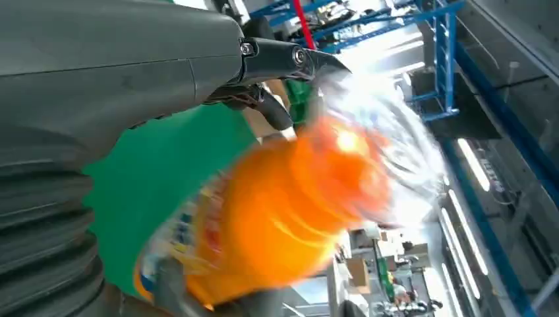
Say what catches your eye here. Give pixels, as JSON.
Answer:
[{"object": "bottle", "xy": [290, 204]}]

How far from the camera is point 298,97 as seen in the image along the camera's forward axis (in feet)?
9.166
